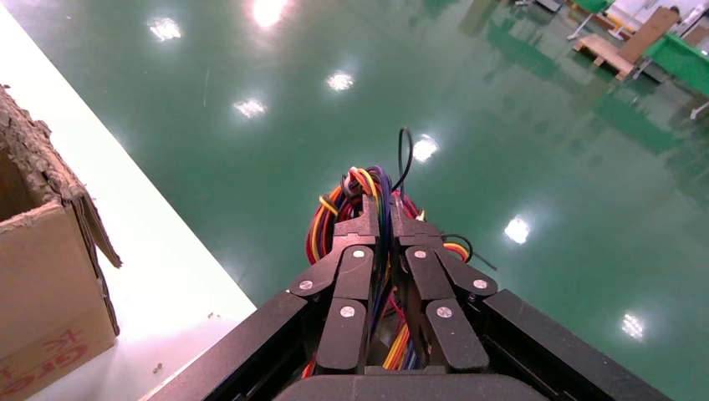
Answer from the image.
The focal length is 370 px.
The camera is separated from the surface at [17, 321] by 28 cm.
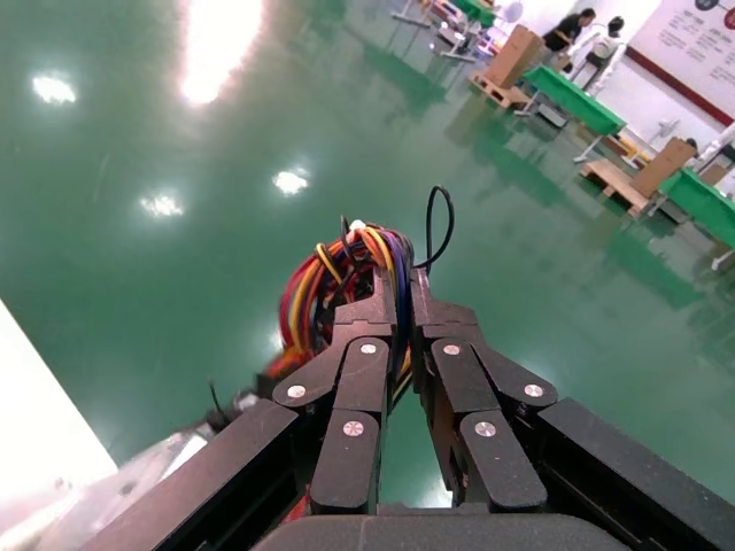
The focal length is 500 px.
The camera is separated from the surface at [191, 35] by 308 cm.
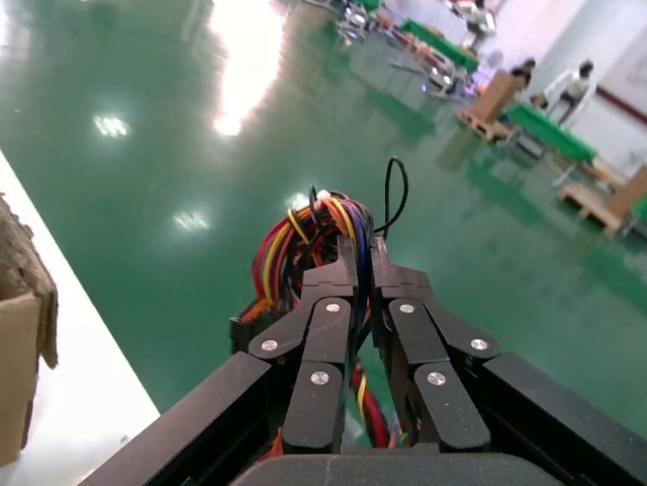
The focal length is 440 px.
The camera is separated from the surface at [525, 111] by 542 cm.
